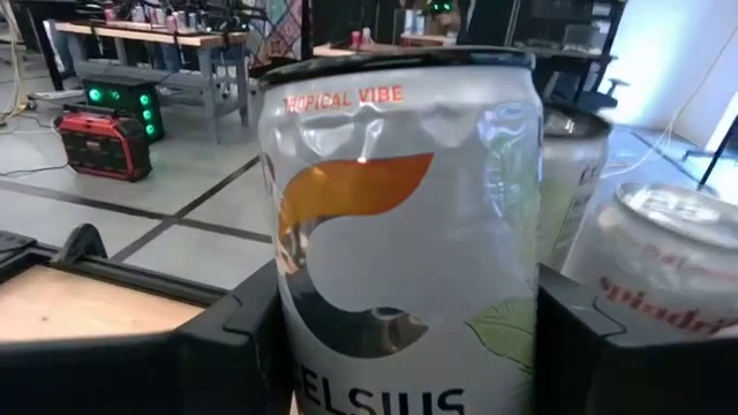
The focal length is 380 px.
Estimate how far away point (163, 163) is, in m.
2.678
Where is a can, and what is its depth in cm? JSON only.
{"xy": [400, 159], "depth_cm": 6.0}
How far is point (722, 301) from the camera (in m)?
0.129
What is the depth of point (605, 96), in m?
3.384
